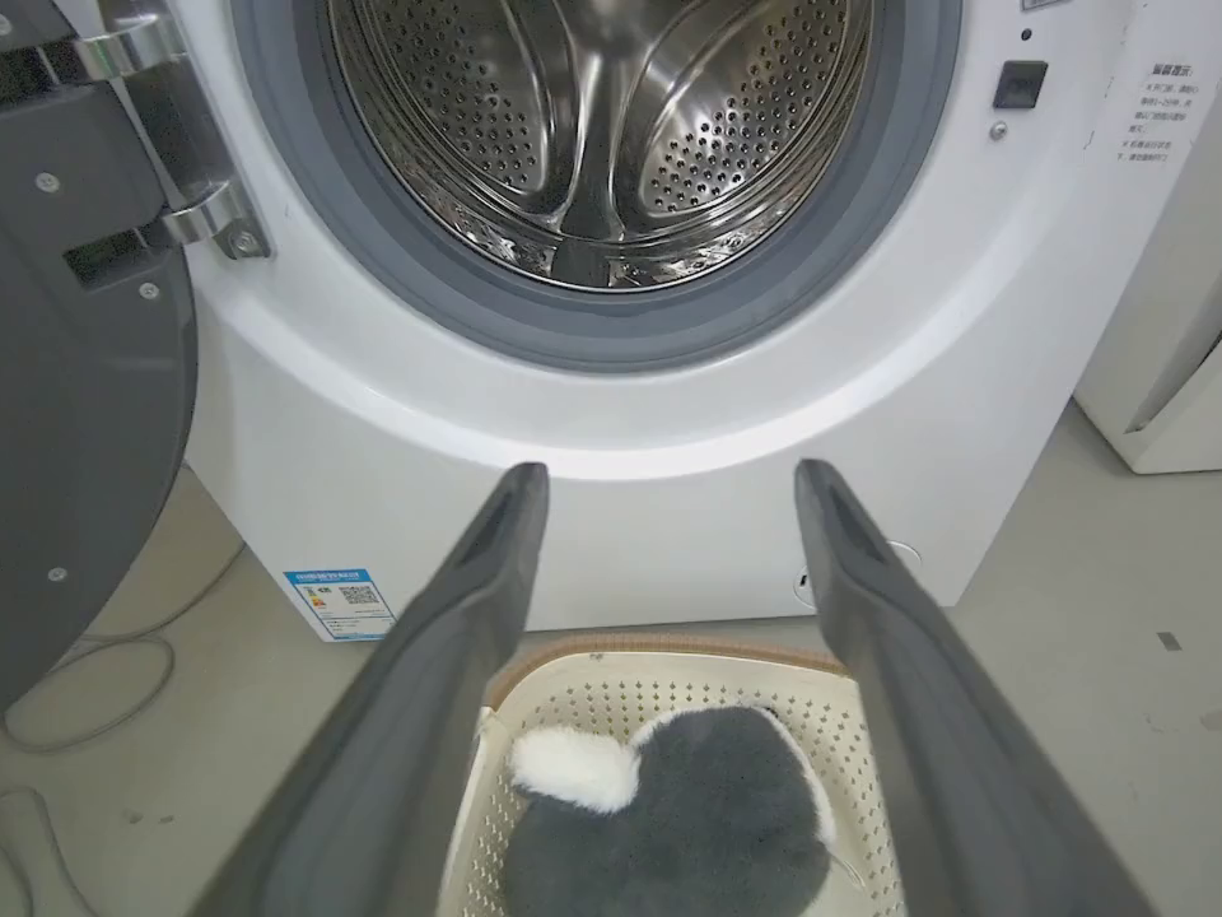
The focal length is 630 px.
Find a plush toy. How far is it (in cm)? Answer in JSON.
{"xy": [677, 828], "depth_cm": 38.4}
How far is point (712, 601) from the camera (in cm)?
57.1
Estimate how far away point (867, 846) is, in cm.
45.3
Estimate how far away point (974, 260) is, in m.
0.37
